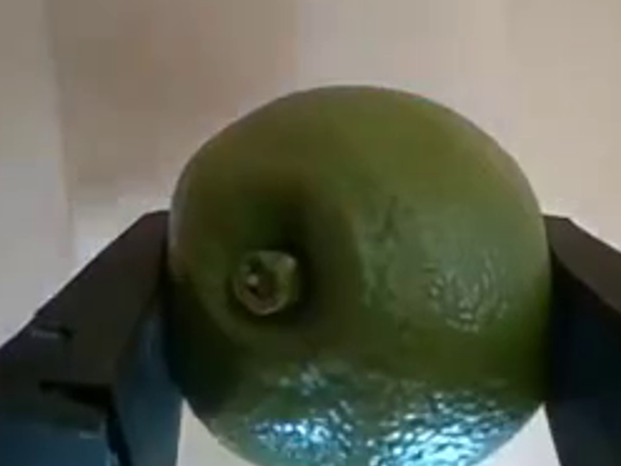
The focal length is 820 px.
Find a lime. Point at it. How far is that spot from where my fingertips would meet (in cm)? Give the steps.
Where the fingertips would meet: at (359, 268), depth ≈ 10.9 cm
Lime: at (359, 261), depth ≈ 8.0 cm
Forward = object depth - fingertip depth = 8.0 - 10.9 = -2.9 cm
Right of the fingertips ≈ -0.3 cm
Down from the fingertips ≈ -0.6 cm
Distance = √(forward² + right² + down²) = √((-2.9)² + (-0.3)² + (-0.6)²) = 3.0 cm
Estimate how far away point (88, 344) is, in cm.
7.2
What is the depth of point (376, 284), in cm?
8.0
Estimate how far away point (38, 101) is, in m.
0.149
